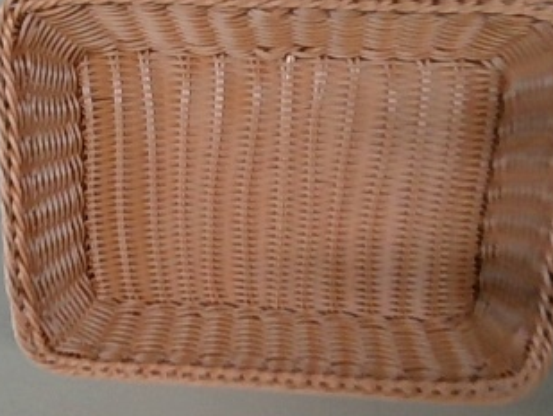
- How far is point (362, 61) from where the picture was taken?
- I'd say 45.6cm.
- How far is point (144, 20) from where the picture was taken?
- I'd say 42.5cm.
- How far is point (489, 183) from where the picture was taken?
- I'd say 46.8cm.
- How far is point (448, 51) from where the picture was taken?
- I'd say 44.3cm.
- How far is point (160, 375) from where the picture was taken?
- I'd say 44.1cm.
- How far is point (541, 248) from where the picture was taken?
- I'd say 42.7cm.
